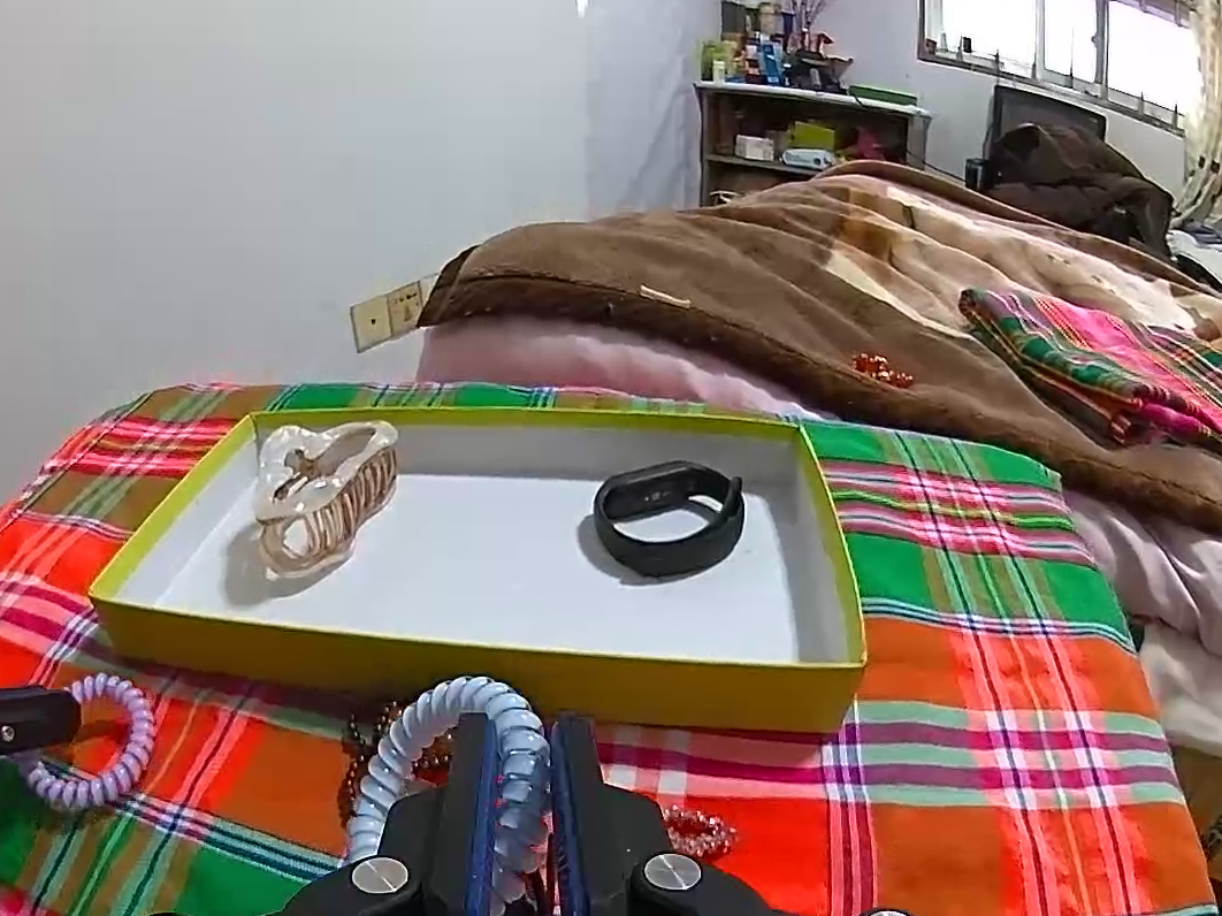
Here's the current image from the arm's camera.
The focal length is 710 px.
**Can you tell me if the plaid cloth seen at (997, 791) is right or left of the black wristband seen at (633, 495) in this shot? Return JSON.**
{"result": "right"}

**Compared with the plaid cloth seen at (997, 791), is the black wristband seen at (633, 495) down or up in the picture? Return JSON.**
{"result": "up"}

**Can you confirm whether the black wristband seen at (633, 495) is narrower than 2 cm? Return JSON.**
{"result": false}

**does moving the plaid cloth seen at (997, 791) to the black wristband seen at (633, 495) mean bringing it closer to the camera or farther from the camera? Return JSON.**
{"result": "farther"}

